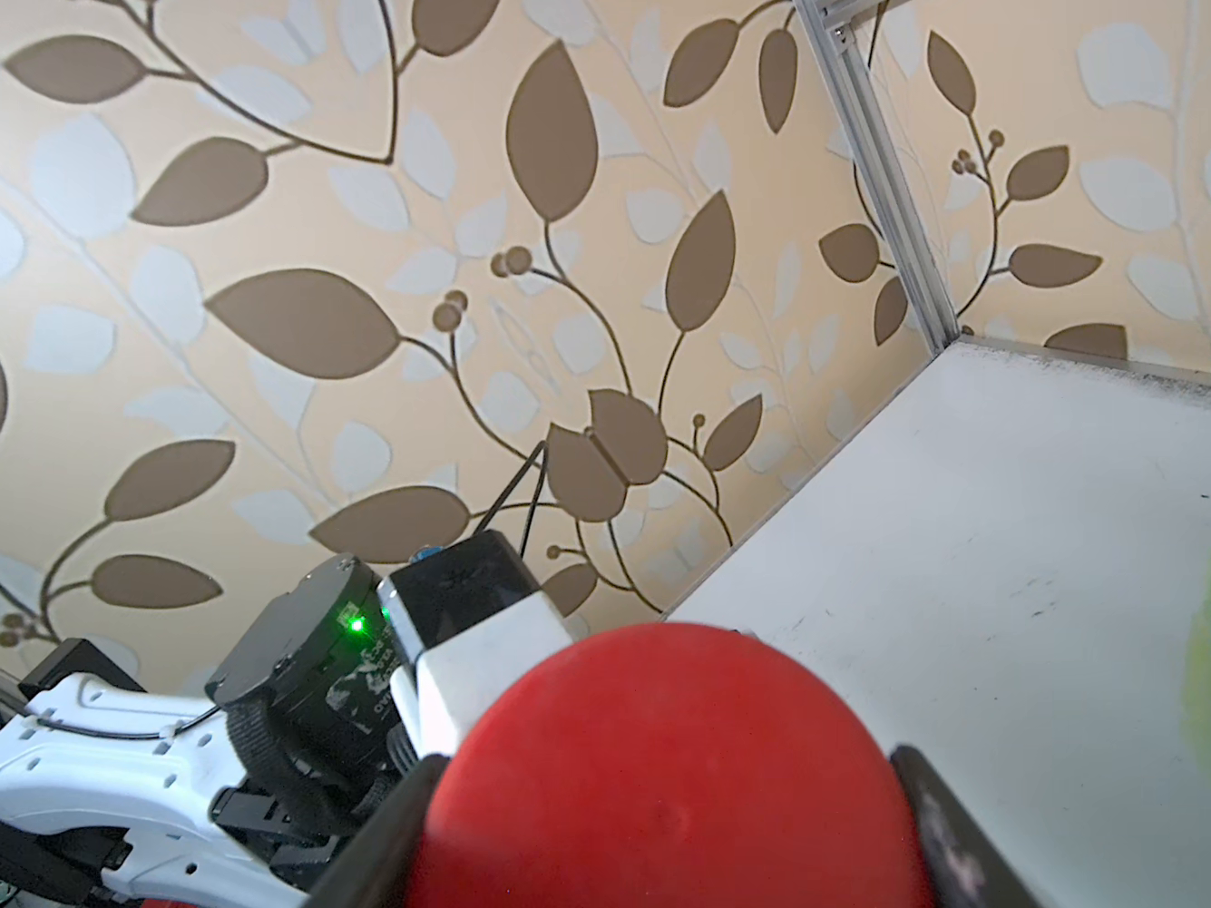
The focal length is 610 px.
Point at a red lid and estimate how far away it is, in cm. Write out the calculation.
Position in the image: (668, 827)
Opposite edges: (429, 810), (908, 810)
Size in pixels = 908 - 429 = 479 px
Actual size ≈ 6.2 cm
Depth = focal length · actual size / size in pixels = 610 · 6.2 / 479 = 7.9 cm
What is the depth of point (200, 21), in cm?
50.0
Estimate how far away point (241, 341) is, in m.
0.57
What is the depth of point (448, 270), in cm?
61.5
